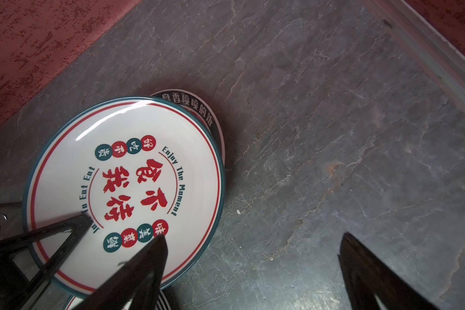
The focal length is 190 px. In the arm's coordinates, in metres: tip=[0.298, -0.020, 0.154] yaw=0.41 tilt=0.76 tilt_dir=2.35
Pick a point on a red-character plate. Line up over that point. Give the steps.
Red-character plate: pixel (127, 186)
Where the gripper would land: (286, 211)
Offset right in the image ≈ -0.173 m
Offset up in the image ≈ 0.028 m
Image right, in the arm's axes = (cos(yaw), sin(yaw)) = (cos(0.41), sin(0.41)) = (0.917, 0.399)
Image up, in the arm's axes = (-sin(yaw), cos(yaw)) = (-0.399, 0.917)
Move = offset right · image right + offset up · image up = -0.173 · (0.917, 0.399) + 0.028 · (-0.399, 0.917) = (-0.170, -0.043) m
Target = tip + move = (0.298, -0.020) + (-0.170, -0.043) = (0.128, -0.063) m
Distance to move = √((-0.170)² + (-0.043)²) = 0.175 m
Lined up already (within 0.02 m)? 0.175 ≥ 0.02, so no
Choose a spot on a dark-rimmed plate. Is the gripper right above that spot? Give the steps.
Dark-rimmed plate: pixel (201, 107)
Where the gripper would land: (286, 211)
Offset right in the image ≈ -0.110 m
Offset up in the image ≈ 0.132 m
Image right, in the arm's axes = (cos(yaw), sin(yaw)) = (cos(0.41), sin(0.41)) = (0.917, 0.399)
Image up, in the arm's axes = (-sin(yaw), cos(yaw)) = (-0.399, 0.917)
Move = offset right · image right + offset up · image up = -0.110 · (0.917, 0.399) + 0.132 · (-0.399, 0.917) = (-0.154, 0.077) m
Target = tip + move = (0.298, -0.020) + (-0.154, 0.077) = (0.144, 0.057) m
Distance to move = √((-0.154)² + 0.077²) = 0.172 m
Lined up (within 0.02 m)? 0.172 ≥ 0.02, so no
